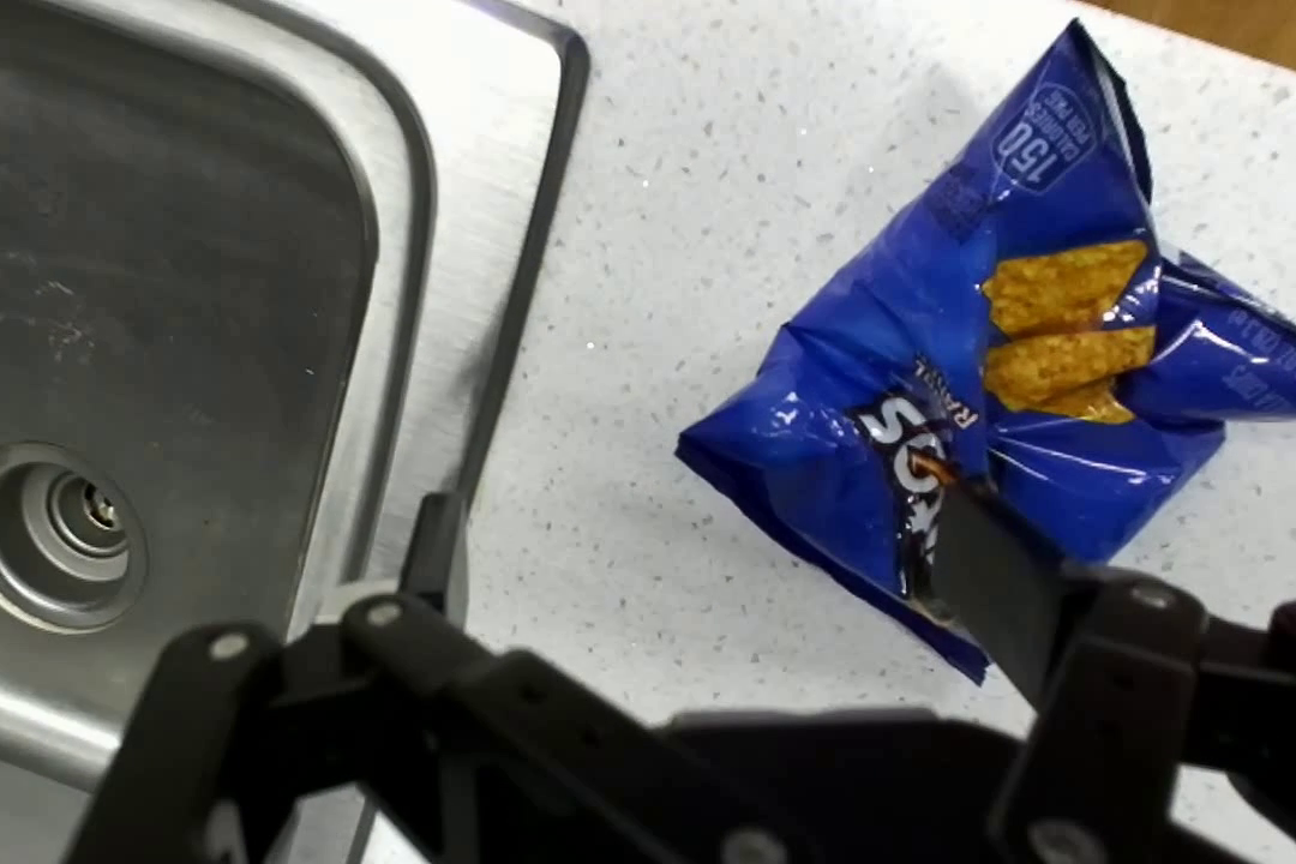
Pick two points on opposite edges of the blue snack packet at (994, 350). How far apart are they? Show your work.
True span ≈ 9.6 cm
Opposite edges: (876, 237), (1158, 506)
Apparent span = sqrt((1158 - 876)^2 + (506 - 237)^2) = 390 px
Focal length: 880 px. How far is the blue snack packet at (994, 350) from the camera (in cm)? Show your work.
Depth = focal length * true span / apparent span = 880 * 9.6 / 390 = 21.7 cm
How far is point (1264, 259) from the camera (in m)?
0.230
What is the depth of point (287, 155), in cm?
38.7
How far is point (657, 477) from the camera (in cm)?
27.7
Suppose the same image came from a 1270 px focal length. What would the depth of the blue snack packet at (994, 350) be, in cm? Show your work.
Depth = focal length * true span / apparent span = 1270 * 9.6 / 390 = 31.3 cm
